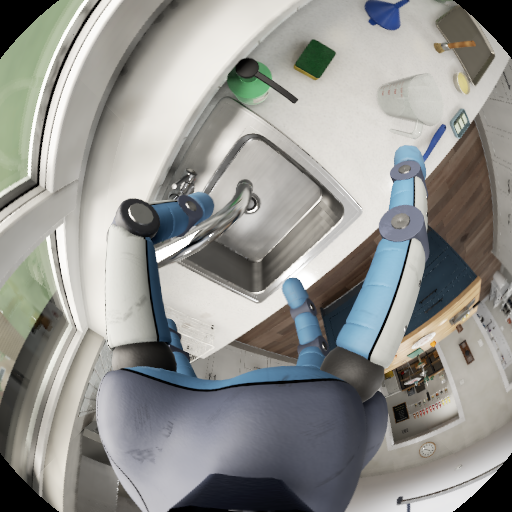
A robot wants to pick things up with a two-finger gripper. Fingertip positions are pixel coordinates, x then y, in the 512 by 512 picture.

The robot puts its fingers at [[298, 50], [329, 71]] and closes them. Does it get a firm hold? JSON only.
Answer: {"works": true}

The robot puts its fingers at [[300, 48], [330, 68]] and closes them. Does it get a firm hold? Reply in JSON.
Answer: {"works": true}

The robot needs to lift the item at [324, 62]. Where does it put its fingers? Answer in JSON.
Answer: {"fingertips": [[297, 52], [329, 70]]}

